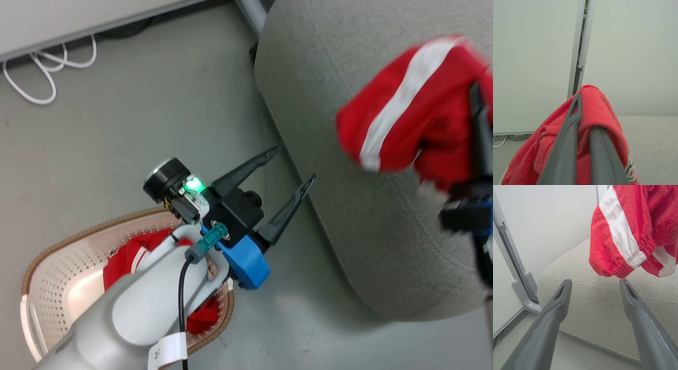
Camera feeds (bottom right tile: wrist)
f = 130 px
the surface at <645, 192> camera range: 0.14 m.
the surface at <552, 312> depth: 0.08 m.
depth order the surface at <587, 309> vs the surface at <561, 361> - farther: The surface at <561, 361>.
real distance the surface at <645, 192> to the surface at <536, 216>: 0.71 m.
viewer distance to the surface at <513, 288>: 0.67 m.
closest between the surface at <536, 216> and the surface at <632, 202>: The surface at <632, 202>.
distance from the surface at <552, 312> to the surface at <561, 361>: 0.57 m.
